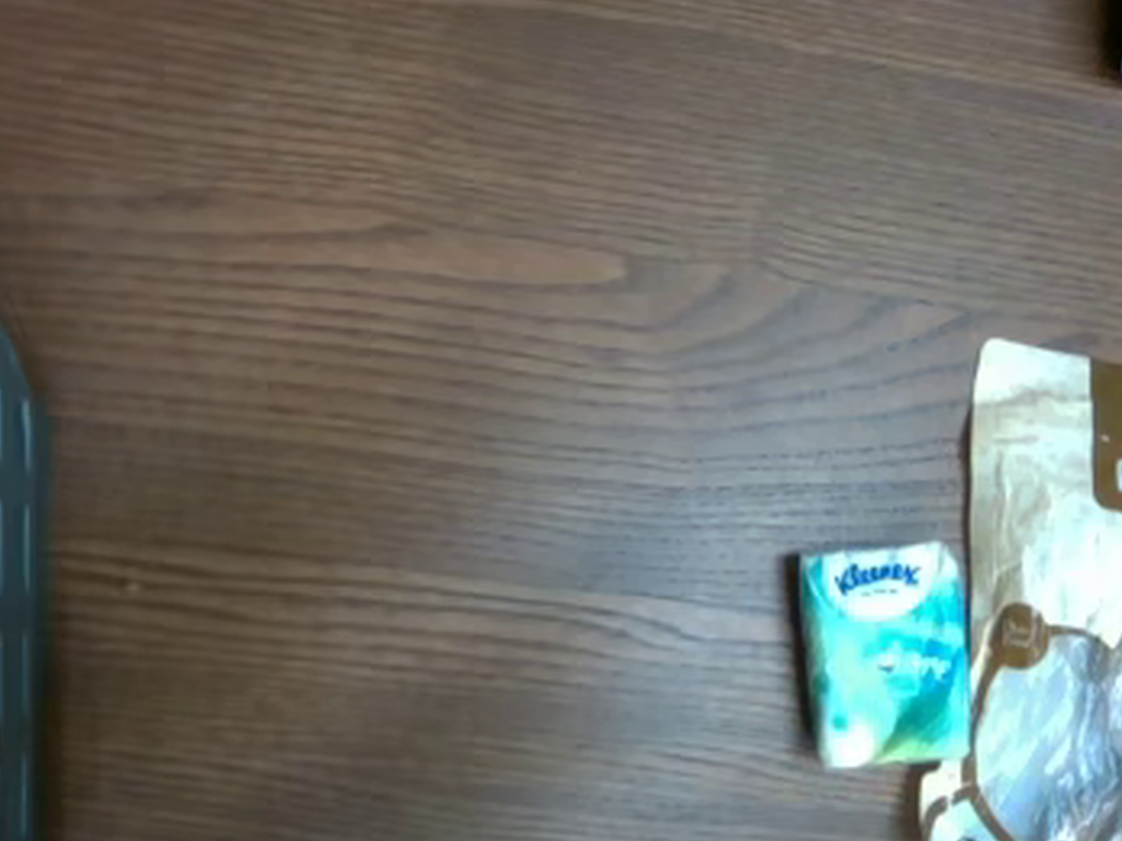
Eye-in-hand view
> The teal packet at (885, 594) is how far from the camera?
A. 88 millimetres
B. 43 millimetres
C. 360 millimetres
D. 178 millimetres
C.
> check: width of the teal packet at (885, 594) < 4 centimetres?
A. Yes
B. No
B.
